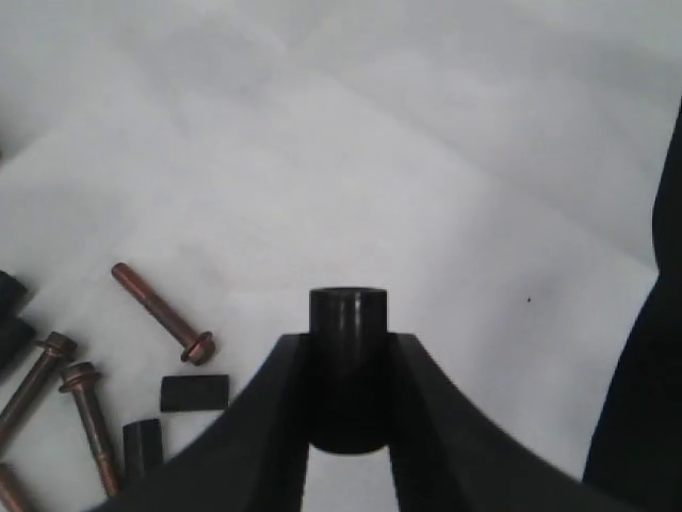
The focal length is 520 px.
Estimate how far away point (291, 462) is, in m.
0.087
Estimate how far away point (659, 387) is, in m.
0.349
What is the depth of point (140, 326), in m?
0.295
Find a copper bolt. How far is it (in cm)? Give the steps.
Pixel: (199, 346)
Opposite edges: (124, 288), (210, 357)
Size in the image = sqrt((210 - 124)^2 + (357 - 288)^2) = 110 px
Actual size ≈ 6.3 cm
Distance from the camera = focal length * actual size / size in the image = 520 * 6.3 / 110 = 29.8 cm
